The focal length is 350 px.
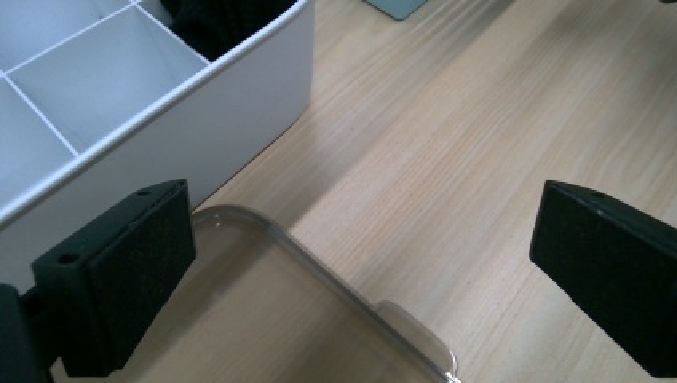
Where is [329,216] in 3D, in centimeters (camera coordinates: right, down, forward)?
(-0.5, 1.3, 18.0)

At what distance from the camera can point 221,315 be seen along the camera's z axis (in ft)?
0.52

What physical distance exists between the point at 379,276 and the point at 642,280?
114 mm

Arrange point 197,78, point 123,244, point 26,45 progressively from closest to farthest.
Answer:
point 123,244 < point 197,78 < point 26,45

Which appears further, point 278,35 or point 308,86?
point 308,86

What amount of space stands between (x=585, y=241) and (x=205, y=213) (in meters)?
0.16

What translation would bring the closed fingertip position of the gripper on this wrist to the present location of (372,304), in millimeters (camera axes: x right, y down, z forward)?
(6, 51, 51)

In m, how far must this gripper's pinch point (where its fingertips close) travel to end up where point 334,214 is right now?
0.07

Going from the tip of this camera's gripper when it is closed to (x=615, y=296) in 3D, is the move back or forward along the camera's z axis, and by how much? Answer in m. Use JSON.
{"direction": "back", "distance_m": 0.044}

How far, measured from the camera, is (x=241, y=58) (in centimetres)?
12.5

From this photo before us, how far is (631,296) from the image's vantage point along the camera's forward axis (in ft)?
0.21

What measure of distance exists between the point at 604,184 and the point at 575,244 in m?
0.15

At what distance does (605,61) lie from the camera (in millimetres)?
234

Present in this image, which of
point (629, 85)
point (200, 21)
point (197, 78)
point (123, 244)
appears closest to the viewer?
point (123, 244)

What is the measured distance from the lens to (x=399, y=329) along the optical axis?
0.515 feet

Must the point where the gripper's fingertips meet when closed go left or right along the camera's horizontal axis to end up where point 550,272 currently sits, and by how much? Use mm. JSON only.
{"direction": "right", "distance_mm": 42}

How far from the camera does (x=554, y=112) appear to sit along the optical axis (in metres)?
0.21

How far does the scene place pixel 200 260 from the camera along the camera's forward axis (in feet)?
0.55

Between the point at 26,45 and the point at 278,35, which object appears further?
the point at 26,45

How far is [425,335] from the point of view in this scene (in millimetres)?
156

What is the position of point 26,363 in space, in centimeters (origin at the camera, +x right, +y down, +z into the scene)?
(-4.0, 2.2, 4.4)

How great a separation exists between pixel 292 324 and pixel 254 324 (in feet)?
0.06

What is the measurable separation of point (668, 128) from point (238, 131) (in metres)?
0.26

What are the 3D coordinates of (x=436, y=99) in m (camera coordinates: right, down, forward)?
(0.061, -0.057, 0.215)

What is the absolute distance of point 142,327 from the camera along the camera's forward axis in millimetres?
66

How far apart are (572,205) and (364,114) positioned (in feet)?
0.48

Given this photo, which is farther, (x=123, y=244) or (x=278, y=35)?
(x=278, y=35)
